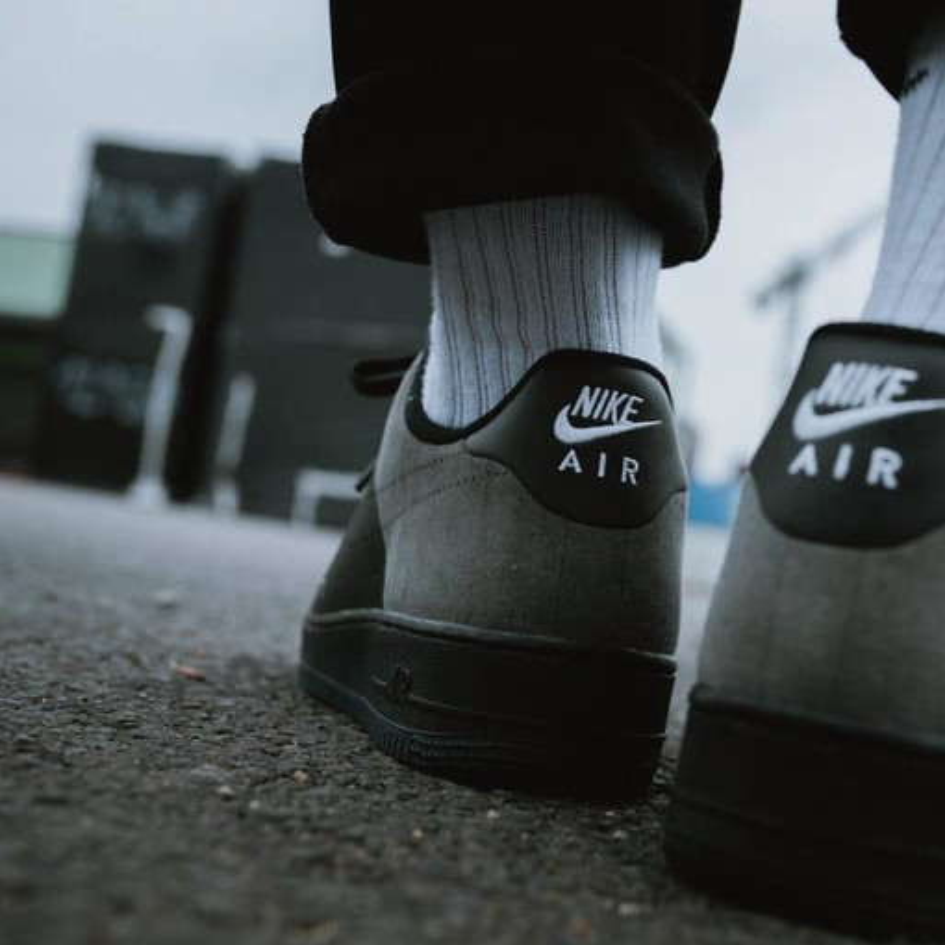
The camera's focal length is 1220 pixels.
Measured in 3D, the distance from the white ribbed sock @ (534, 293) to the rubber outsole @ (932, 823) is 167 mm.
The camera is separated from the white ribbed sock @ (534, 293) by 313 mm.
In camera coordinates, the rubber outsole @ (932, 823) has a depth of 212 mm.
